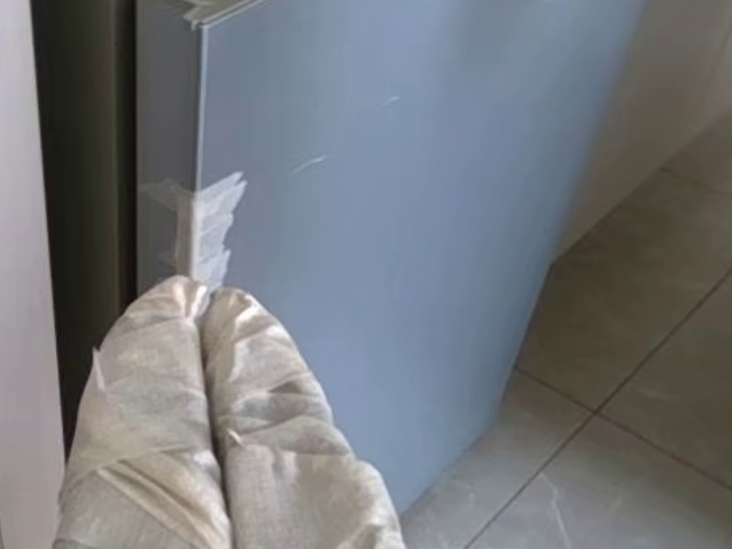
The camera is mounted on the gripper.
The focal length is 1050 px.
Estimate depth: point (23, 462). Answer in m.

approx. 0.70 m

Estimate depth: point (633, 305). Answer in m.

approx. 1.66 m

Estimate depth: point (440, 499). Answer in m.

approx. 1.33 m

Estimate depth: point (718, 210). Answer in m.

approx. 1.87 m

